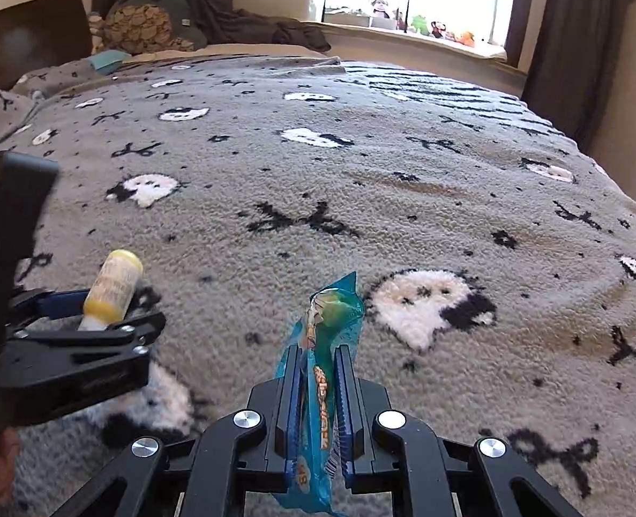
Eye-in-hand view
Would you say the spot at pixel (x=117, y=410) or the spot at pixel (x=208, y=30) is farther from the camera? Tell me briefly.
The spot at pixel (x=208, y=30) is farther.
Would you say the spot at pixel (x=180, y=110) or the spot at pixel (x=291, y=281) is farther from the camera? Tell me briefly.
The spot at pixel (x=180, y=110) is farther.
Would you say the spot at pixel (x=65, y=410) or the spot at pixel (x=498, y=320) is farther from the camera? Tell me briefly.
The spot at pixel (x=498, y=320) is farther.
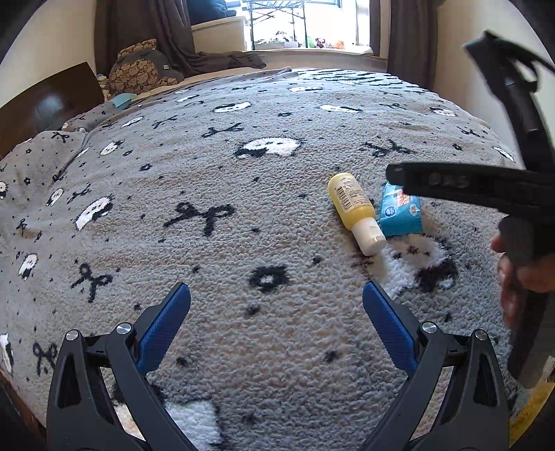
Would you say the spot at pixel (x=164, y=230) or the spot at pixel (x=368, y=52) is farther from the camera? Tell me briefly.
The spot at pixel (x=368, y=52) is farther.
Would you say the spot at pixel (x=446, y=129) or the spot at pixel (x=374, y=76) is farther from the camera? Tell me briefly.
The spot at pixel (x=374, y=76) is farther.
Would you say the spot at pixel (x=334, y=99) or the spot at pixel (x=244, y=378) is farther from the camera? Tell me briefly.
The spot at pixel (x=334, y=99) is farther.
